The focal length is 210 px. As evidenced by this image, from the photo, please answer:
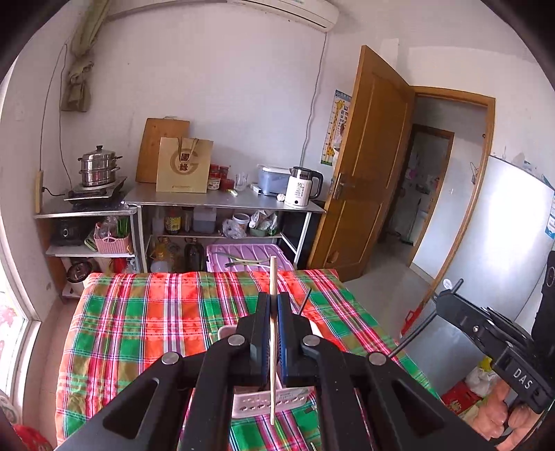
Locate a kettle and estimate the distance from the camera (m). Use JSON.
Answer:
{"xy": [302, 187], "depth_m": 1.217}

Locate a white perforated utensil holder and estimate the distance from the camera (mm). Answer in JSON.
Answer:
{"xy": [260, 402], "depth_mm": 246}

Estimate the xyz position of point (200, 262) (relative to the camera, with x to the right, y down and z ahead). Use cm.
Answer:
(-55.7, 14.9, 153.2)

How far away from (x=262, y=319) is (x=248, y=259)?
4.288 ft

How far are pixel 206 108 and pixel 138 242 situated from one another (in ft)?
3.150

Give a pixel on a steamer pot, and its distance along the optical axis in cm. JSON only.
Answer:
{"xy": [99, 167], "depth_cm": 81.8}

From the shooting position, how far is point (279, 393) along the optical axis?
236mm

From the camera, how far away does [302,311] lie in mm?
517

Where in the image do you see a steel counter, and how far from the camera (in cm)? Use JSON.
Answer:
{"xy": [222, 200], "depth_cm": 115.9}

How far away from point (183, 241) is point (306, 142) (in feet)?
4.017

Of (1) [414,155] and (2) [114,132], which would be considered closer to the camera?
(2) [114,132]

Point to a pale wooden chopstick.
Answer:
(273,278)

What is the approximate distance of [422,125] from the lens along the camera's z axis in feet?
7.093

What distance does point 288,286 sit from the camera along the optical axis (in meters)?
0.610

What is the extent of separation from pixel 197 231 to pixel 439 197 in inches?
110.28

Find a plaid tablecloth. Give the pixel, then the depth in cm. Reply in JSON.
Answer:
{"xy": [146, 312], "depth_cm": 40.0}

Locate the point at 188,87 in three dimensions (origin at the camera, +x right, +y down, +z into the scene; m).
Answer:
(-0.576, -1.030, 1.052)

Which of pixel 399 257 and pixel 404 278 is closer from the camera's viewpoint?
pixel 404 278

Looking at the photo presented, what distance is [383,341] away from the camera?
45.6cm

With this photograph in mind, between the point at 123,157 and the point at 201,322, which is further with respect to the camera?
the point at 123,157

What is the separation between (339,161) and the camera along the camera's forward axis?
4.078 ft

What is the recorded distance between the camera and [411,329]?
0.959 metres

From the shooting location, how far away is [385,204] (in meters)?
1.706
